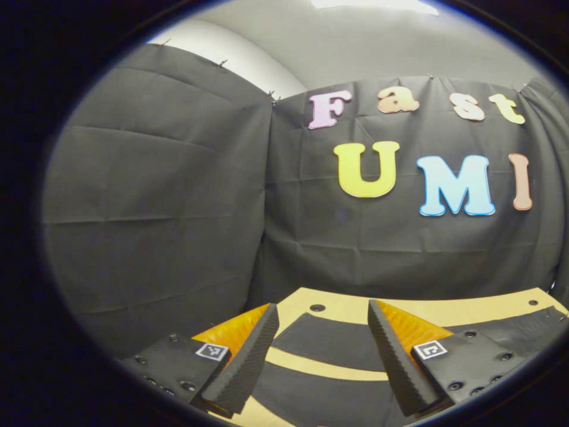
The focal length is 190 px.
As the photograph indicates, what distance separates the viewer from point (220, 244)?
103.8cm

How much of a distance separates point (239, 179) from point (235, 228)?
13.17 inches

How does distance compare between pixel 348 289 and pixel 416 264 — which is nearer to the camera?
pixel 416 264

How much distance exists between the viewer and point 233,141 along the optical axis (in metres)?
1.063

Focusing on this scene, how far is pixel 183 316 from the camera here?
0.766 metres

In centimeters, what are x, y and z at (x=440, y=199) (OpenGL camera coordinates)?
(69.4, 7.9, -64.1)

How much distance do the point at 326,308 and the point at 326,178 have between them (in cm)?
73.9

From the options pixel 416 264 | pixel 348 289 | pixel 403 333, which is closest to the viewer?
pixel 403 333

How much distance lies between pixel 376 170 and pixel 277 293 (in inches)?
41.55

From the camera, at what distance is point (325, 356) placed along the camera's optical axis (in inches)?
14.20

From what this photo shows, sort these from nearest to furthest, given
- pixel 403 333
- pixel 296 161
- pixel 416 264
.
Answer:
pixel 403 333 < pixel 416 264 < pixel 296 161

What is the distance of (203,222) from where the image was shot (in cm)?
95.1

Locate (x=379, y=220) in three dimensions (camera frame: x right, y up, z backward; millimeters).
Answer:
(449, -36, -819)

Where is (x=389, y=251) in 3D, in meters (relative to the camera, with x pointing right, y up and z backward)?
(0.489, -0.203, -0.777)

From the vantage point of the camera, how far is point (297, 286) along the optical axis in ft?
3.566

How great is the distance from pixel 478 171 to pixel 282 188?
112.0 centimetres

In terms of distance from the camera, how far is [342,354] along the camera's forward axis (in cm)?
36.0

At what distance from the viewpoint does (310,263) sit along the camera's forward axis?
103.8cm

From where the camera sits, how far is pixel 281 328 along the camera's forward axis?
52.3cm

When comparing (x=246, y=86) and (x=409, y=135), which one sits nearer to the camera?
(x=409, y=135)

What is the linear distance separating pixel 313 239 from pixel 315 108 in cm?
95.4

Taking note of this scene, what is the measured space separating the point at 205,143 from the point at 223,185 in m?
0.293

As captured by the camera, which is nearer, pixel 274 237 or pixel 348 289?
pixel 348 289
